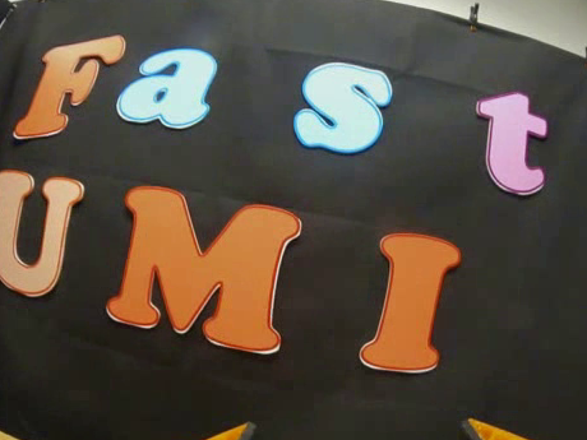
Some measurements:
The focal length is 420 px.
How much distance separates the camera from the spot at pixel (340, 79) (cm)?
Around 86.1 cm
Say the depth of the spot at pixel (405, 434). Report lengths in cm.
Around 70.8 cm
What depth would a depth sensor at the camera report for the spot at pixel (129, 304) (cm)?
Around 77.5 cm
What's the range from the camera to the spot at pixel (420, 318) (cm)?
Around 76.0 cm
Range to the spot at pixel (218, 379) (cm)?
Around 74.5 cm
